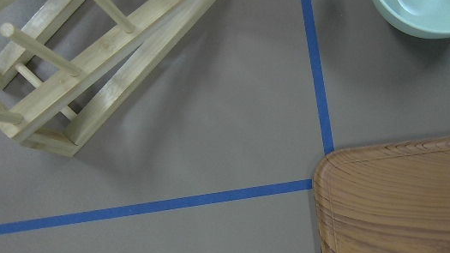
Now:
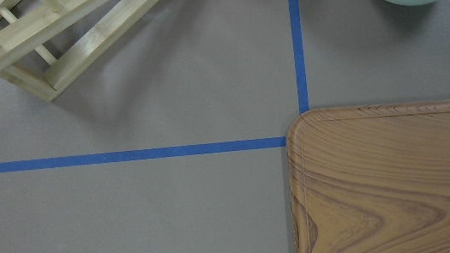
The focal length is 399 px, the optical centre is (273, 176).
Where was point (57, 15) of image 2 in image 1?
[77, 80]
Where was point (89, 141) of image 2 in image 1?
[113, 193]
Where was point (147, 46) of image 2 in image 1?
[165, 94]
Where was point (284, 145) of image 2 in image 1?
[310, 188]
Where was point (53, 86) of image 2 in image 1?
[74, 141]
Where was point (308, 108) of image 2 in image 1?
[333, 149]
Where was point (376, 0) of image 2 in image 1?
[398, 31]
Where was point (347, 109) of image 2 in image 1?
[374, 148]
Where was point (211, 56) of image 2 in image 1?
[231, 100]
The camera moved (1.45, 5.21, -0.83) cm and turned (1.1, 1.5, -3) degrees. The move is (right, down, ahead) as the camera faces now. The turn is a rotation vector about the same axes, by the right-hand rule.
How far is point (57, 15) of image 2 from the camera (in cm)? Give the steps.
Match in image 1: (77, 80)
Lens distortion: small
Corrected for the turn = (77, 80) rotated by (-1.1, -1.5, 3) degrees = (70, 76)
Parallax in y = 76 - 15 = 61 px
Pixels from centre = 76 - 176 = -100 px
Depth = (focal length × move down - pixels from centre × move ahead) / parallax = (399 × 5.21 - (-100) × (-0.83)) / 61 = (2078.79 - 83) / 61 = 1995.79 / 61 = 32.7 cm
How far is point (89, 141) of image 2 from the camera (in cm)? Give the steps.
Match in image 1: (113, 193)
Lens distortion: small
Corrected for the turn = (113, 193) rotated by (-1.1, -1.5, 3) degrees = (100, 192)
Parallax in y = 192 - 141 = 51 px
Pixels from centre = 192 - 176 = 16 px
Depth = (focal length × move down - pixels from centre × move ahead) / parallax = (399 × 5.21 - 16 × (-0.83)) / 51 = (2078.79 - (-13.28)) / 51 = 2092.07 / 51 = 41.0 cm
